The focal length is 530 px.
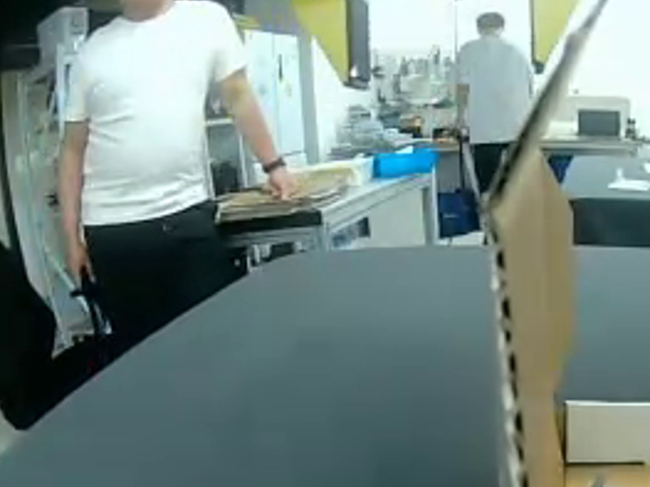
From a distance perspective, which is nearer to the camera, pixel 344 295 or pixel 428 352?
pixel 428 352

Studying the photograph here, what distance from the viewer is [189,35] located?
1320mm

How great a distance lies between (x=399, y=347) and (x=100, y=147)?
3.718 feet

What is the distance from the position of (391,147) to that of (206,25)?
339.5 centimetres

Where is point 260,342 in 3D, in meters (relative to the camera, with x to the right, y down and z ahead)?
(-0.069, 0.098, 0.535)

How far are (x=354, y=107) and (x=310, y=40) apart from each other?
2.739ft

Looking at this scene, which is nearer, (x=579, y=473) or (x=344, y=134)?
(x=579, y=473)

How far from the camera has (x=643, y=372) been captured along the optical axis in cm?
32.8

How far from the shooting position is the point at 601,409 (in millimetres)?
240

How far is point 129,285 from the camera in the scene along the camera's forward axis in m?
1.364

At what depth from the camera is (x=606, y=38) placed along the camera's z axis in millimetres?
3745

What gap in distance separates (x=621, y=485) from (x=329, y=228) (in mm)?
1245

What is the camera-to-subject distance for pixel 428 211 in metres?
2.419

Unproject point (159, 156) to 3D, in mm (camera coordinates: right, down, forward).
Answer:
(-447, -240, 1323)

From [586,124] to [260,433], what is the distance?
14.041 ft

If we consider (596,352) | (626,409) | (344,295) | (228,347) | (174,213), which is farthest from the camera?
(174,213)

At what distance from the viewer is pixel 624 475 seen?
0.228 metres

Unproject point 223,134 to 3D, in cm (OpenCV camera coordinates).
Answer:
(-80.9, -83.8, 390.2)

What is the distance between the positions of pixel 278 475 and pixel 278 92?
4.234 meters

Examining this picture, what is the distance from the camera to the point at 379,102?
16.298ft

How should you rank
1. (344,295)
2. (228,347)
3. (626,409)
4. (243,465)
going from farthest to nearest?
(344,295) → (228,347) → (243,465) → (626,409)

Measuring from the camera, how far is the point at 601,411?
0.789 feet
